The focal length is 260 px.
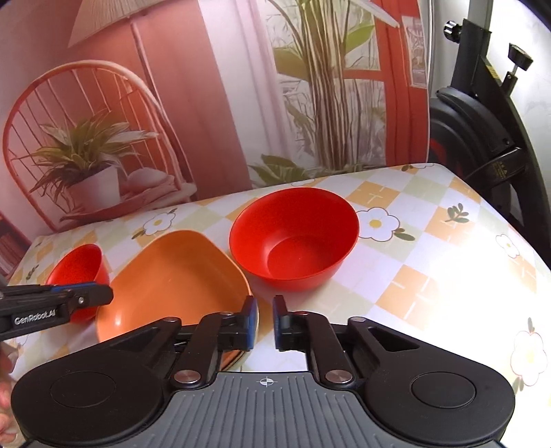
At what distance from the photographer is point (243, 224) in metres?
0.259

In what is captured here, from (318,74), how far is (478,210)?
0.337m

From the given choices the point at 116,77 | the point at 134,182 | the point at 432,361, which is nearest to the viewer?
the point at 432,361

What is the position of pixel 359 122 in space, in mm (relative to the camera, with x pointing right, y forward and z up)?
(182, 435, 228)

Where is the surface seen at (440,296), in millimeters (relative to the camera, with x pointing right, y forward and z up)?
(166, 197, -53)

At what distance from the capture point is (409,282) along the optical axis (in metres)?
0.217

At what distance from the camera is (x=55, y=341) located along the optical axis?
0.820 ft

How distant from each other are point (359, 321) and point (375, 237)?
19.9 cm

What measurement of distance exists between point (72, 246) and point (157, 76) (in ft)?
1.166

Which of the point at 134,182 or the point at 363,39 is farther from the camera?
the point at 134,182

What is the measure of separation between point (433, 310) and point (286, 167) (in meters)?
0.388

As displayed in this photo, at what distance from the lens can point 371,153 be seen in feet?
1.570

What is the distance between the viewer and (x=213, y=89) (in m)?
0.380

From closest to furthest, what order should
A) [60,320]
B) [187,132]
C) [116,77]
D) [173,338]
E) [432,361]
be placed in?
[432,361] < [173,338] < [60,320] < [116,77] < [187,132]

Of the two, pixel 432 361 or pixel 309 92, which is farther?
pixel 309 92

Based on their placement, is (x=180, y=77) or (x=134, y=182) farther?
(x=134, y=182)

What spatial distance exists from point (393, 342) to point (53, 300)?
195 mm

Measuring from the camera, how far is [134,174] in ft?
1.562

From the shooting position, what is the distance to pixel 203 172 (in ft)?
1.634

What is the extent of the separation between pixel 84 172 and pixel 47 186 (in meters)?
0.118

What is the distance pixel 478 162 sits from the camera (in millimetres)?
395

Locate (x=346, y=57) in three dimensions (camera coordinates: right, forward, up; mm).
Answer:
(144, 349, 320)

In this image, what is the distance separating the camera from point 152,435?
3.5cm
